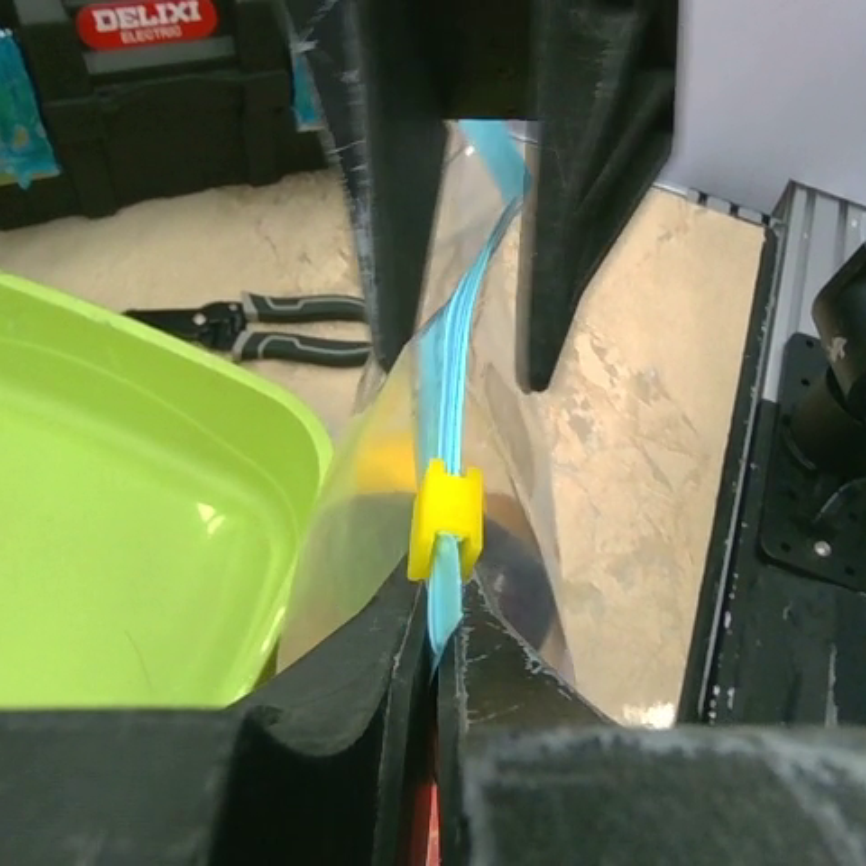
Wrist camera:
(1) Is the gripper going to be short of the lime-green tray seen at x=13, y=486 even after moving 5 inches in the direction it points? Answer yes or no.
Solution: yes
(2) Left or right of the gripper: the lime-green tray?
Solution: left
